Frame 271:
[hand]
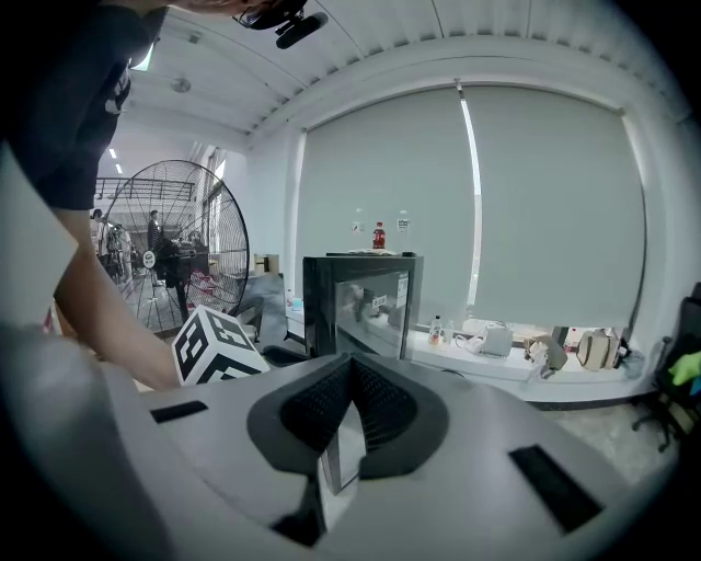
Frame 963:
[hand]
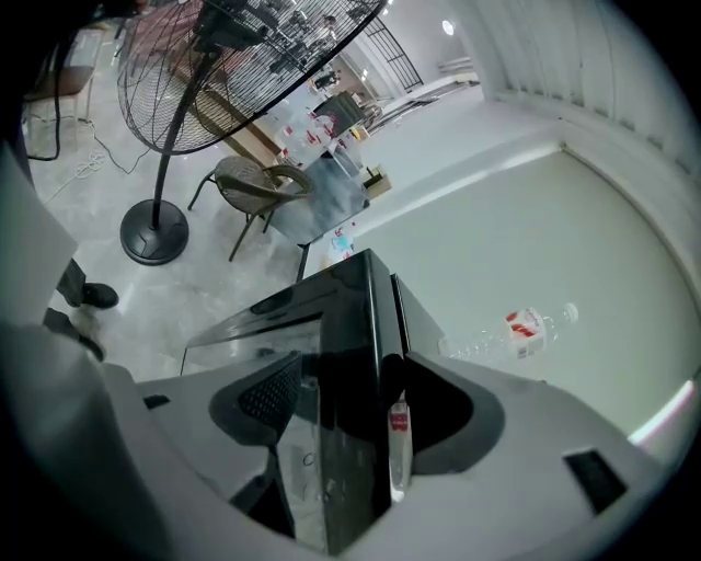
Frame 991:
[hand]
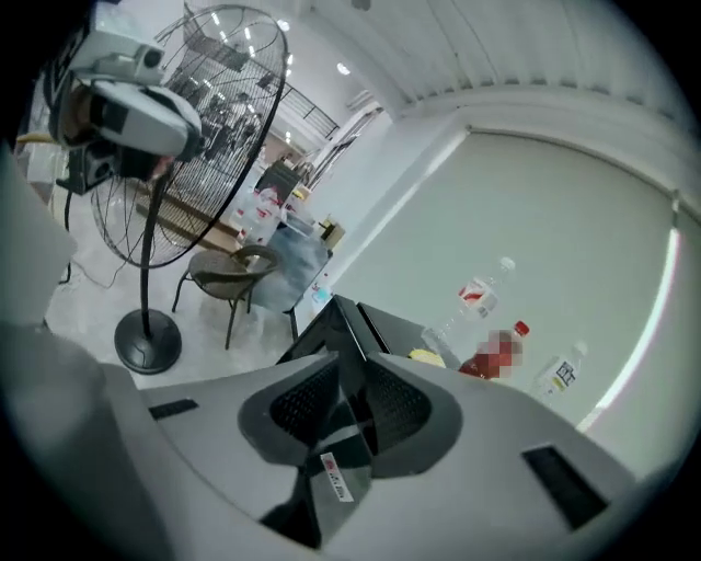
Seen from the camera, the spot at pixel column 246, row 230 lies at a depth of 160 centimetres.
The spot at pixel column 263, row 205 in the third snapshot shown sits 170 centimetres from the camera.
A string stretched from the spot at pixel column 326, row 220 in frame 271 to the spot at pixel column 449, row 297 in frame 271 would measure 133 centimetres.
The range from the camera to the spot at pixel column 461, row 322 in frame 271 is 110 centimetres.
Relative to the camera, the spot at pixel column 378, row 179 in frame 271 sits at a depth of 130 centimetres.
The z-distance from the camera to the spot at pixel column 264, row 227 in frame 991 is 162 centimetres.
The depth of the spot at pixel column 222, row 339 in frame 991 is 91 centimetres.
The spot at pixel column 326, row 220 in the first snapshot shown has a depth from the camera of 164 centimetres.
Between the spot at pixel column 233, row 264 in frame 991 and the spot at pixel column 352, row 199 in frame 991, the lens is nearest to the spot at pixel column 233, row 264 in frame 991.
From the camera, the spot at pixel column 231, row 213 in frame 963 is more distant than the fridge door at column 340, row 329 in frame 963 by 92 centimetres.
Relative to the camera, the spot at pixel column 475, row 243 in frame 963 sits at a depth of 83 centimetres.
